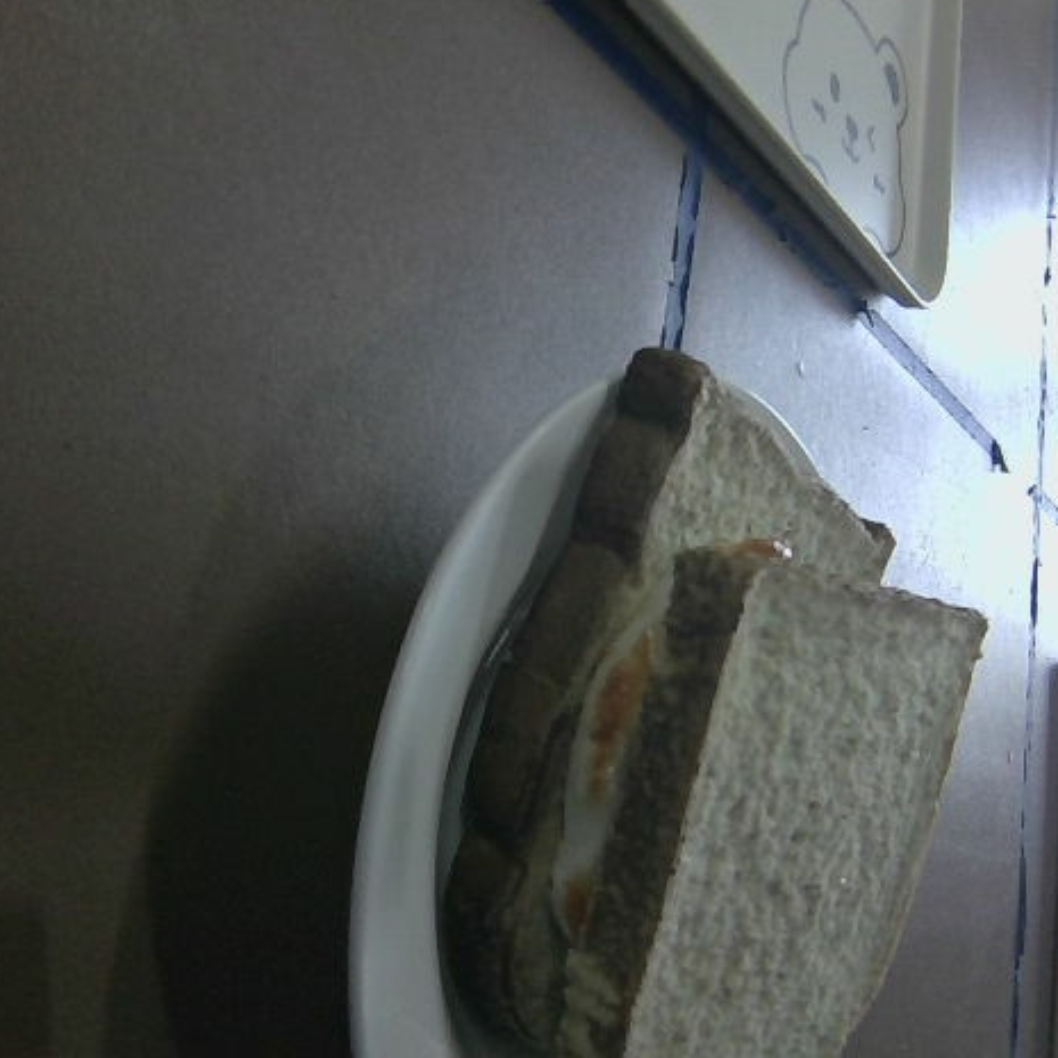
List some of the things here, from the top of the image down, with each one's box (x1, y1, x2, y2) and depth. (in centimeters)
1. sandwich: [441, 350, 985, 1058]; 17.1 cm
2. white plate: [350, 380, 617, 1058]; 16.0 cm

